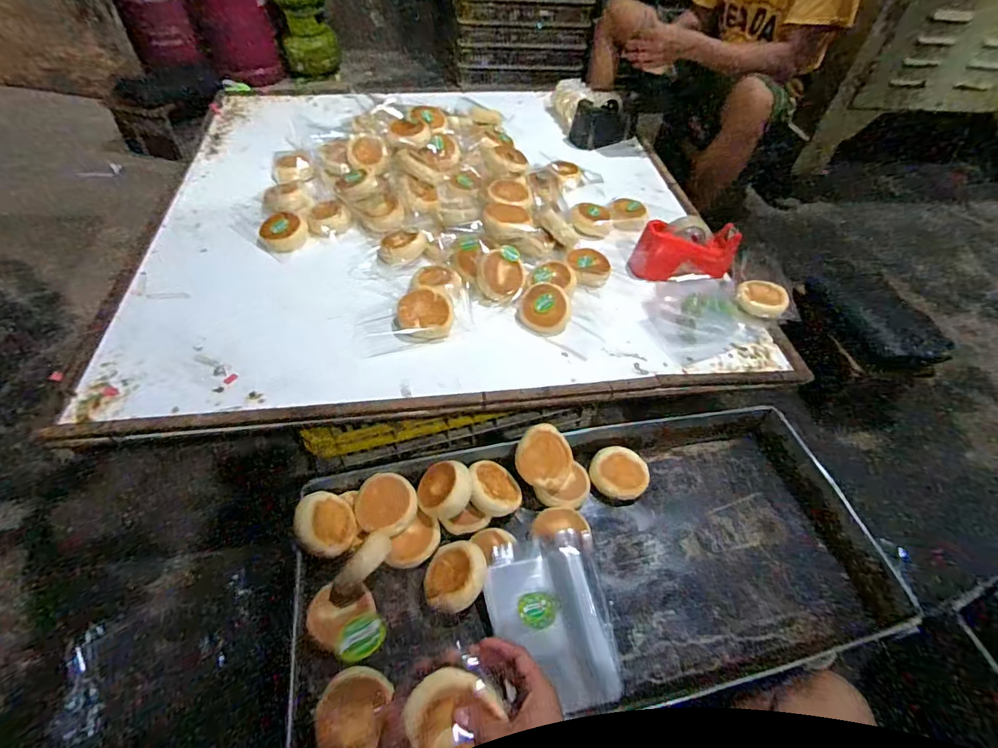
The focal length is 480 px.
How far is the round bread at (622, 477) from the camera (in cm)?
79.5
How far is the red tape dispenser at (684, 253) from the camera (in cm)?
98.0
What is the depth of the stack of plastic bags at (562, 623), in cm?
65.6
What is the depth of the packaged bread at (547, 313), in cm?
85.5
